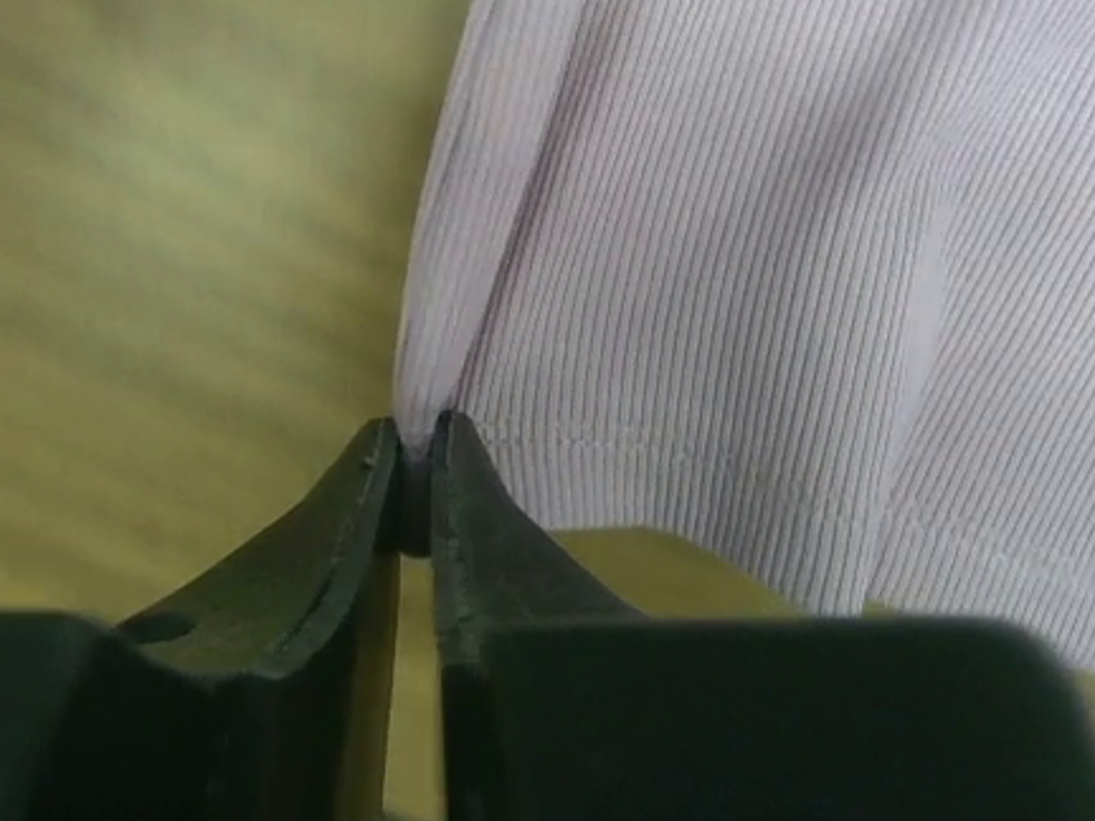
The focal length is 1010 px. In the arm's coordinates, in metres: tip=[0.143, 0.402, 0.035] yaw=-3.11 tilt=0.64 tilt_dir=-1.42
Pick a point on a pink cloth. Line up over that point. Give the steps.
Pink cloth: pixel (835, 264)
Going straight down, the gripper lands at: (425, 420)
Gap right in the picture: about 0.060 m
Gap up in the picture: about 0.026 m
Picture right, in the arm's axes = (cos(yaw), sin(yaw)) = (cos(-3.11), sin(-3.11)) = (-1.000, -0.032)
Picture up, in the arm's axes = (-sin(yaw), cos(yaw)) = (0.032, -1.000)
Move = gap right * picture right + gap up * picture up = 0.060 * (-1.000, -0.032) + 0.026 * (0.032, -1.000) = (-0.059, -0.028) m
Goal = tip + move = (0.143, 0.402) + (-0.059, -0.028) = (0.084, 0.374) m
Length of the move = sqrt((-0.059)^2 + (-0.028)^2) = 0.065 m
Already lined up (within 0.02 m)? 0.065 >= 0.02, so no
